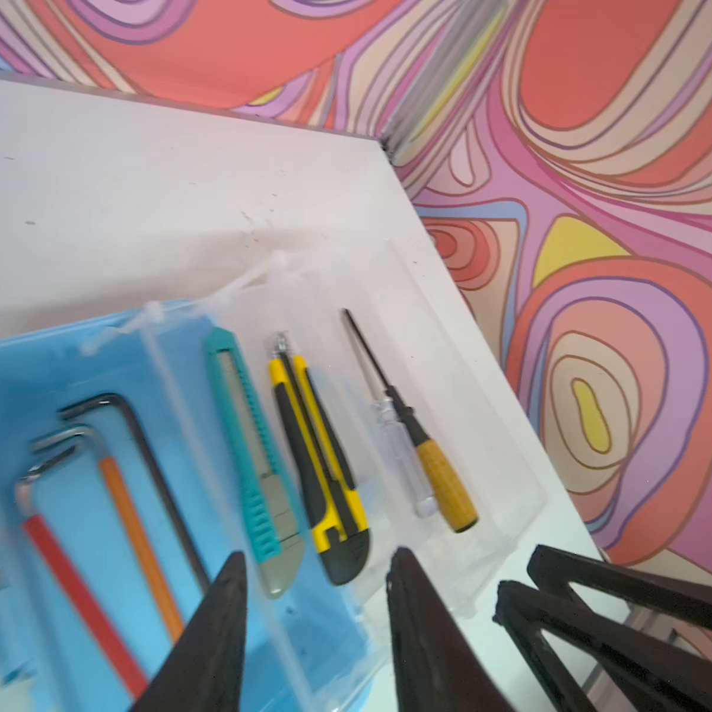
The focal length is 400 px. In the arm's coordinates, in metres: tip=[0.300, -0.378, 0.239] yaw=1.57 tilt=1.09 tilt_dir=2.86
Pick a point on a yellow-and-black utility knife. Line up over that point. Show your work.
Yellow-and-black utility knife: at (337, 520)
Spot straight below the gripper: (150, 605)
Gap right in the image ≈ 0.089 m
Gap up in the image ≈ 0.041 m
Image right, in the arm's axes = (cos(yaw), sin(yaw)) = (cos(1.57), sin(1.57)) = (0.001, 1.000)
Image up, in the arm's axes = (-sin(yaw), cos(yaw)) = (-1.000, 0.001)
Move = gap right * image right + gap up * image up = 0.089 * (0.001, 1.000) + 0.041 * (-1.000, 0.001) = (-0.041, 0.089) m
New position = tip + move = (0.300, -0.378) + (-0.041, 0.089) = (0.259, -0.289) m
Distance to move = sqrt((-0.041)^2 + 0.089^2) = 0.098 m
Already lined up (within 0.02 m)? 0.098 >= 0.02, so no
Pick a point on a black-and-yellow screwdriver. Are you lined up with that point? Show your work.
Black-and-yellow screwdriver: at (456, 505)
Spot straight below the gripper: (150, 605)
Gap right in the image ≈ 0.156 m
Gap up in the image ≈ 0.049 m
Image right, in the arm's axes = (cos(yaw), sin(yaw)) = (cos(1.57), sin(1.57)) = (0.001, 1.000)
Image up, in the arm's axes = (-sin(yaw), cos(yaw)) = (-1.000, 0.001)
Move = gap right * image right + gap up * image up = 0.156 * (0.001, 1.000) + 0.049 * (-1.000, 0.001) = (-0.049, 0.156) m
New position = tip + move = (0.300, -0.378) + (-0.049, 0.156) = (0.251, -0.222) m
Distance to move = sqrt((-0.049)^2 + 0.156^2) = 0.164 m
Lined up (within 0.02 m)? 0.164 >= 0.02, so no
